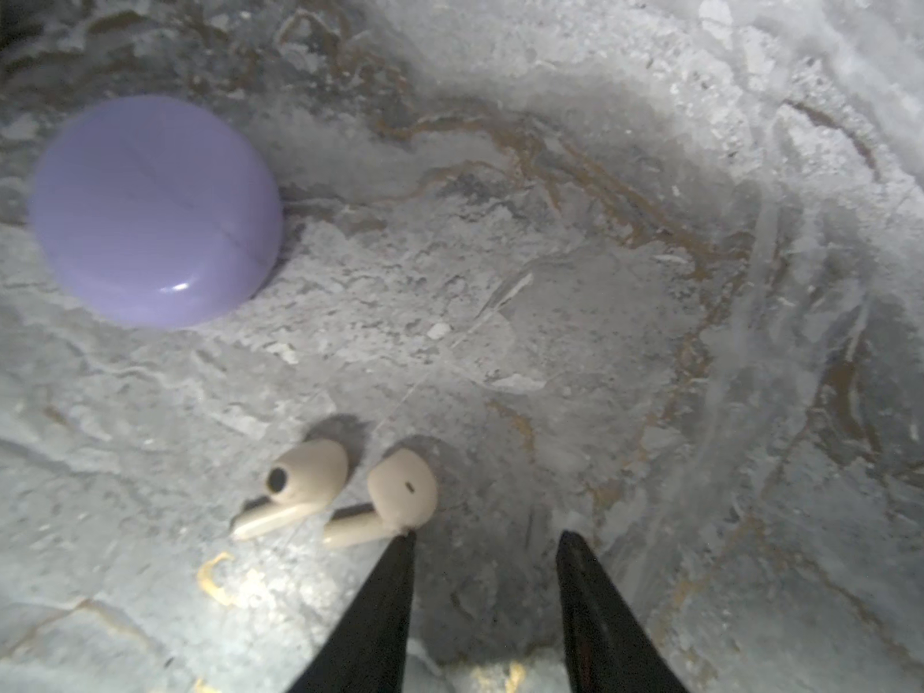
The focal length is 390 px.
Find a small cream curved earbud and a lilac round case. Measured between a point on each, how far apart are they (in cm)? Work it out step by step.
Small cream curved earbud: at (401, 480), depth ≈ 10.0 cm
Lilac round case: at (155, 198), depth ≈ 8.4 cm
Gap across the image ≈ 8.0 cm
Depth gap = 10.0 − 8.4 = 1.6 cm
Straight-line distance = √(gap across the image² + depth gap²) = √(8.0² + 1.6²) = 8.2 cm
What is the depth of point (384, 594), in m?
0.073
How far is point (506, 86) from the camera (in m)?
0.115
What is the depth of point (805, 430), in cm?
11.6
